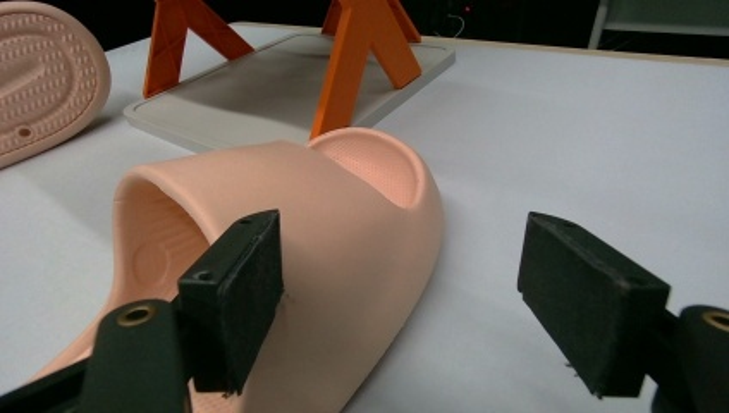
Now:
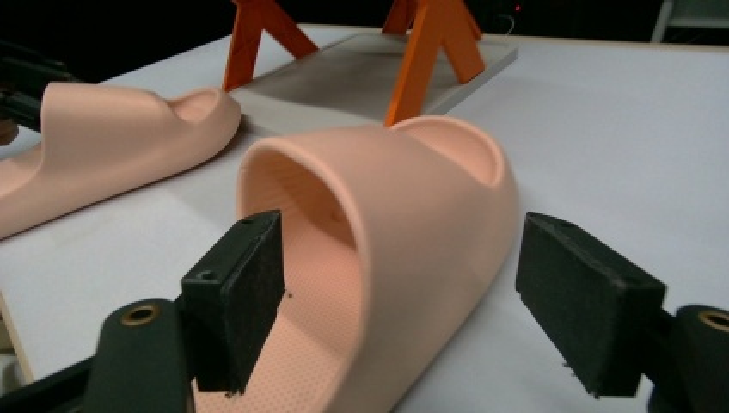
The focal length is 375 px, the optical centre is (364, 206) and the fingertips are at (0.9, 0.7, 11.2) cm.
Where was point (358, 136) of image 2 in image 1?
[257, 159]
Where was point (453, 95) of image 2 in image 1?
[387, 101]
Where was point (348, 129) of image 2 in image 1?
[249, 149]
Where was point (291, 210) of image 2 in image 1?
[193, 239]
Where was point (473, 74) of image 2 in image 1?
[409, 79]
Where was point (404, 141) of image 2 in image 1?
[315, 162]
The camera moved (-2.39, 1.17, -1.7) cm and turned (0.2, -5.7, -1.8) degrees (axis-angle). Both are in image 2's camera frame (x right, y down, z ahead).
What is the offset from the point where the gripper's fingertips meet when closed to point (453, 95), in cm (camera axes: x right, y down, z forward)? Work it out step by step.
Match in image 1: (387, 101)
Lens distortion: small
With the camera's turn undone = (387, 101) rotated by (-0.2, 5.7, 1.8) degrees = (428, 103)
Parallax in x = 428 - 453 = -25 px
Pixels from centre = 428 - 364 = 64 px
Depth = (focal length × move right - pixels from centre × move ahead) / parallax = (375 × (-2.39) - 64 × (-1.7)) / (-25) = (-896.25 - (-108.8)) / (-25) = -787.45 / (-25) = 31.5 cm
Right of the camera = (x - centre x) × depth / focal length = (453 - 364) × 31.5 / 375 = 7.5 cm
Down from the camera = (y - centre y) × depth / focal length = (95 - 206) × 31.5 / 375 = -9.3 cm
Offset = (right, down, depth) - fingertips = (7.5, -9.3, 31.5) - (0.9, 0.7, 11.2) = (6.6, -10.0, 20.3) cm
Between the fingers? no
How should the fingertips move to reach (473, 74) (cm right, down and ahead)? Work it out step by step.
Match in image 1: (409, 79)
Lens distortion: small
With the camera's turn undone = (409, 79) rotated by (-0.2, 5.7, 1.8) degrees = (451, 80)
Parallax in x = 451 - 473 = -22 px
Pixels from centre = 451 - 364 = 87 px
Depth = (focal length × move right - pixels from centre × move ahead) / parallax = (375 × (-2.39) - 87 × (-1.7)) / (-22) = (-896.25 - (-147.9)) / (-22) = -748.35 / (-22) = 34.0 cm
Right of the camera = (x - centre x) × depth / focal length = (473 - 364) × 34.0 / 375 = 9.9 cm
Down from the camera = (y - centre y) × depth / focal length = (74 - 206) × 34.0 / 375 = -12.0 cm
Offset = (right, down, depth) - fingertips = (9.9, -12.0, 34.0) - (0.9, 0.7, 11.2) = (9.0, -12.7, 22.8) cm
Between the fingers? no
